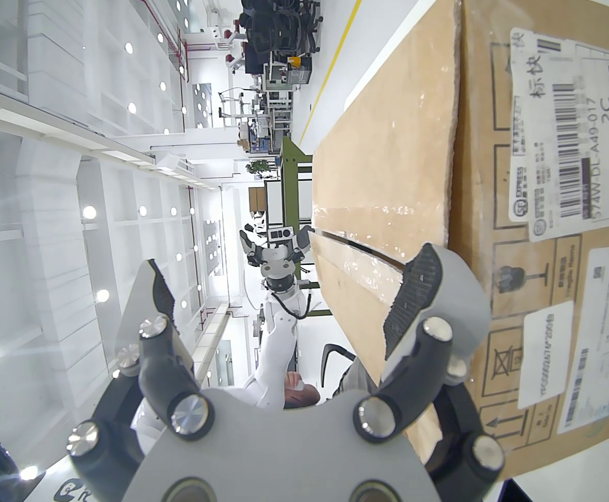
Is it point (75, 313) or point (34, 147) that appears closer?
point (34, 147)

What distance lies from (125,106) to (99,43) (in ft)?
3.61

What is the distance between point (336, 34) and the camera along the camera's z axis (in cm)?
235.4

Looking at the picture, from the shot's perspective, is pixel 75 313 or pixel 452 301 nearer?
pixel 452 301

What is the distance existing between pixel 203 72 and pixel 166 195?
332.6cm

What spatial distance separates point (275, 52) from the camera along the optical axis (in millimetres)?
3425

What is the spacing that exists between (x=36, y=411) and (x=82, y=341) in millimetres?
1107

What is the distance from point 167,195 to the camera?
5.96 metres

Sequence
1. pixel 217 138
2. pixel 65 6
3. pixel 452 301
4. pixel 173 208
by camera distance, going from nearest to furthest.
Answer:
pixel 452 301, pixel 65 6, pixel 217 138, pixel 173 208

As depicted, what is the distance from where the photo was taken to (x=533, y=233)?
95 millimetres

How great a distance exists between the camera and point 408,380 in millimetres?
65

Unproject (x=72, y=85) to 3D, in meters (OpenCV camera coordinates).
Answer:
(-3.767, -2.692, 3.440)

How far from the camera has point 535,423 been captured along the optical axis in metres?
0.11

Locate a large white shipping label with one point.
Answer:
[564, 138]

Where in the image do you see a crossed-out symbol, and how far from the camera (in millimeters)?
(503, 358), 104 millimeters

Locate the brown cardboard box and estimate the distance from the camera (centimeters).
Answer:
[410, 154], 11.0 centimeters

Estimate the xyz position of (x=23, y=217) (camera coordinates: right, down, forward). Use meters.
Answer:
(-4.059, -0.483, 3.075)

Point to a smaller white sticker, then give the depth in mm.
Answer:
(549, 353), 106 mm

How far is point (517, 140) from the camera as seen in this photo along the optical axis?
0.09 m

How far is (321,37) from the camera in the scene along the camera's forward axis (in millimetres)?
2947

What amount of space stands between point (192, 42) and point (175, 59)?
24.93 inches
